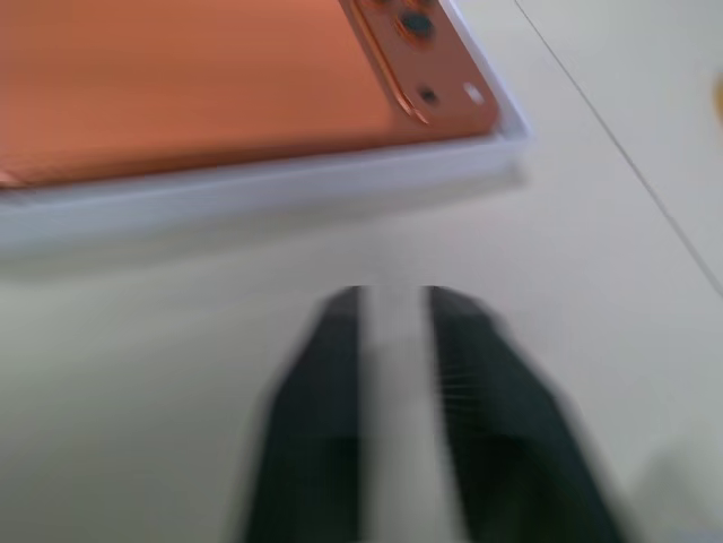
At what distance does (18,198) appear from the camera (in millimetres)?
102

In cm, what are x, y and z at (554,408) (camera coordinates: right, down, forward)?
(3.0, 2.1, 6.6)

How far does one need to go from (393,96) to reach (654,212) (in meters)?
0.139

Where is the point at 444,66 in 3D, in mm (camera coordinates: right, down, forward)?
(35, -80, 173)

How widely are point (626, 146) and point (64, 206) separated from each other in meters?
0.241

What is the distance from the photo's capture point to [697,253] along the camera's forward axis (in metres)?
0.202

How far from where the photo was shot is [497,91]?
0.180 m

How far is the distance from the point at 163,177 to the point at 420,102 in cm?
9.2

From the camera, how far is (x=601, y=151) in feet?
0.697

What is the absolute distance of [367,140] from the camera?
14.5cm

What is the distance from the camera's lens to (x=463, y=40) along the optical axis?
18.6cm

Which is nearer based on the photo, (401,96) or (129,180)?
(129,180)

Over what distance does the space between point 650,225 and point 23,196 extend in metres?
0.232

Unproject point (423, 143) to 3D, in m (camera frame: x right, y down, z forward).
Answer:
(0.024, -0.045, 0.157)

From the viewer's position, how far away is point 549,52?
0.237 m

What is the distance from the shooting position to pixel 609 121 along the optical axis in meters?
0.227

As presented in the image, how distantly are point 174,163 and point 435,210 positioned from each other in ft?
0.286

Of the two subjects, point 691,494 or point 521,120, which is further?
point 521,120

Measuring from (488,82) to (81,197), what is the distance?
0.152 m

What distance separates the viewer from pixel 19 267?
10.9cm
